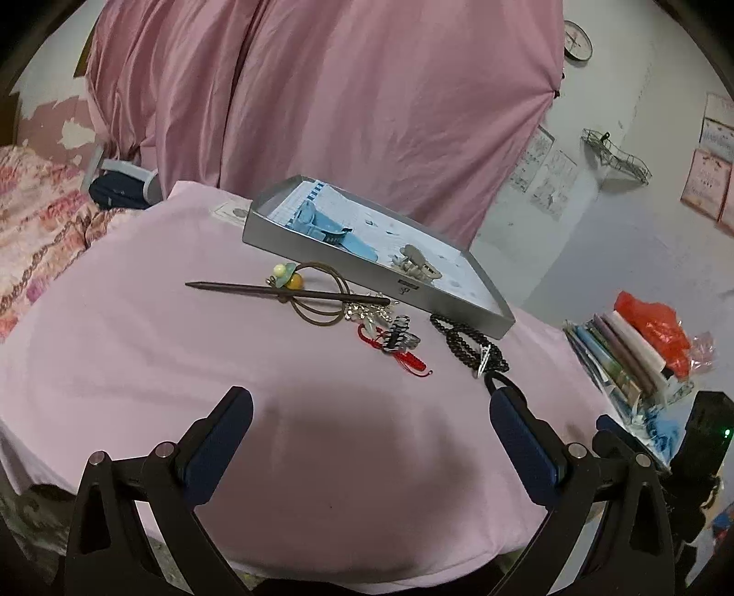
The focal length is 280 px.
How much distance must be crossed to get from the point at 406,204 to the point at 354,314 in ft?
2.314

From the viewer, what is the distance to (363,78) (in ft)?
2.056

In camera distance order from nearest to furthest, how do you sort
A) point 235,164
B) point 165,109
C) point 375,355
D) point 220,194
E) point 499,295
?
1. point 375,355
2. point 220,194
3. point 499,295
4. point 165,109
5. point 235,164

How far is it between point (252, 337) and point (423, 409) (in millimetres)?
135

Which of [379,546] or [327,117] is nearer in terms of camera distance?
[379,546]

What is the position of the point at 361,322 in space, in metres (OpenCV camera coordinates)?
(-0.006, 0.012, 0.250)

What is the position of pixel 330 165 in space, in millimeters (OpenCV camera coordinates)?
(-117, -447, 794)

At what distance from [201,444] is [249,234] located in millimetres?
240

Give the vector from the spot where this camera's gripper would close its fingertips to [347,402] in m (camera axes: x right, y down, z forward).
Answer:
(-0.013, 0.026, 0.046)

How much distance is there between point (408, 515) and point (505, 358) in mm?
249

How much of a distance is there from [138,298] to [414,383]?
0.730ft

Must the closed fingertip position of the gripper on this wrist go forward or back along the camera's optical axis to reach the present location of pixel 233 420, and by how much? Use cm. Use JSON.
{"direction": "back", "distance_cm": 4.3}

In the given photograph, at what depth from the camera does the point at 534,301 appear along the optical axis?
1.165 metres

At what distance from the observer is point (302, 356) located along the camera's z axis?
0.623 ft

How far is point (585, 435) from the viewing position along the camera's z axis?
25.7cm

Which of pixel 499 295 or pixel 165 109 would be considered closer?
pixel 499 295

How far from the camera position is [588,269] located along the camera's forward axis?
90.4 cm

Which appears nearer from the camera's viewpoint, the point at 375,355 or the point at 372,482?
the point at 372,482

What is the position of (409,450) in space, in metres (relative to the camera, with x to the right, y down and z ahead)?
(0.027, 0.091, 0.164)

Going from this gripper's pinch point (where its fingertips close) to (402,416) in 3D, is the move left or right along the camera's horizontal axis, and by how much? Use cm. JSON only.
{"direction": "right", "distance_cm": 2.4}

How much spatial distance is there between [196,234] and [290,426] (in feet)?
0.706

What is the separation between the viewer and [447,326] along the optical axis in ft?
1.044

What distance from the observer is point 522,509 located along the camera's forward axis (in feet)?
0.489

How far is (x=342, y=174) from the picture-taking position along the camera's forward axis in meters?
0.808

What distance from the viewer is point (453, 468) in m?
0.164

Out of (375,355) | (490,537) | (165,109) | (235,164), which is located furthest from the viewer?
(235,164)

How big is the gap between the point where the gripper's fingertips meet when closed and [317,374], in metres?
0.064
